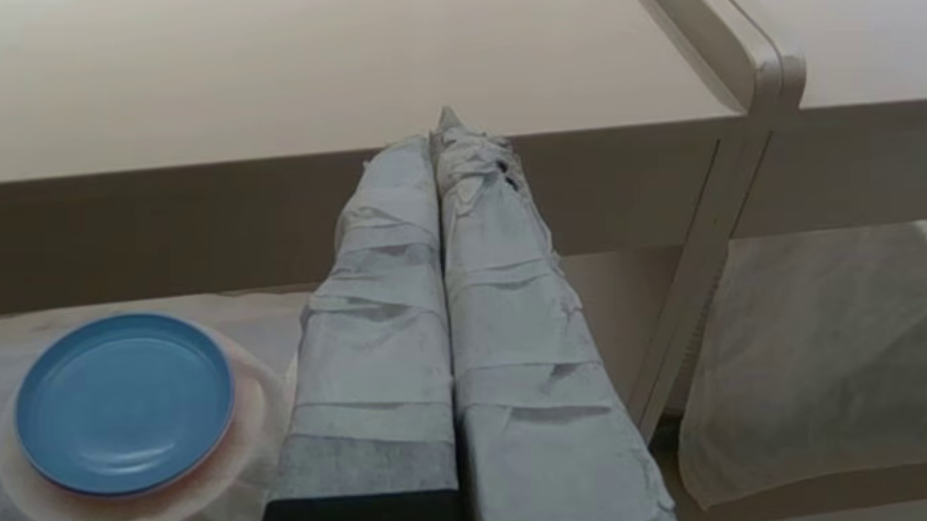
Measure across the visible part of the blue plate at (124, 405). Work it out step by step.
Real size ≈ 19.2 cm
Endpoints: (16, 405), (232, 405)
Size in the image = 232 - 16 = 216 px
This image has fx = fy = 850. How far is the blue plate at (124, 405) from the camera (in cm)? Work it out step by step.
Distance = focal length × real size / size in the image = 850 × 19.2 / 216 = 75.6 cm
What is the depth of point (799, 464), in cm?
80.9
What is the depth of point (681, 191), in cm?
45.9
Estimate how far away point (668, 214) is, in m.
0.471
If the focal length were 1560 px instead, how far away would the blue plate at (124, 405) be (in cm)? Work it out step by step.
Distance = focal length × real size / size in the image = 1560 × 19.2 / 216 = 138.7 cm
